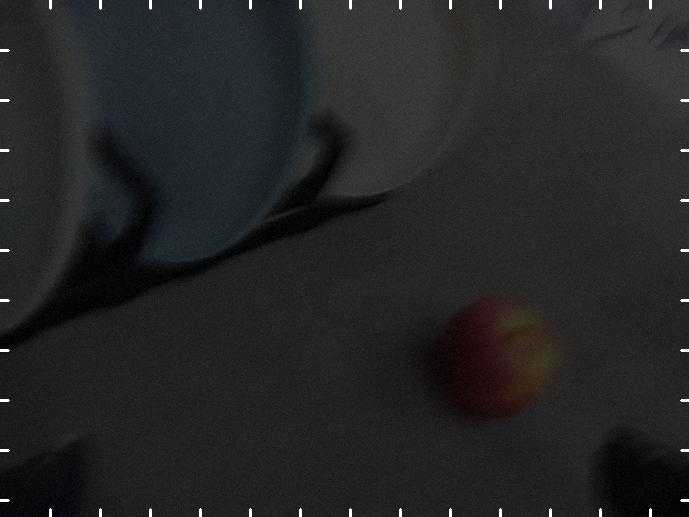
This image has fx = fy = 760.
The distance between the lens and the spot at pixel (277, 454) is 42.6 cm.
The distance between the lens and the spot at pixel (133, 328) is 45.7 cm.
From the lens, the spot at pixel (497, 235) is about 63.6 cm away.
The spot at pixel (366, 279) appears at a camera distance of 54.9 cm.
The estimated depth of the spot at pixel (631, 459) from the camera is 12.1 cm.
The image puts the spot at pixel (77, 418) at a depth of 40.5 cm.
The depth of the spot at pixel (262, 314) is 49.4 cm.
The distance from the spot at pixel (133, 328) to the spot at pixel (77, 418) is 7.0 cm.
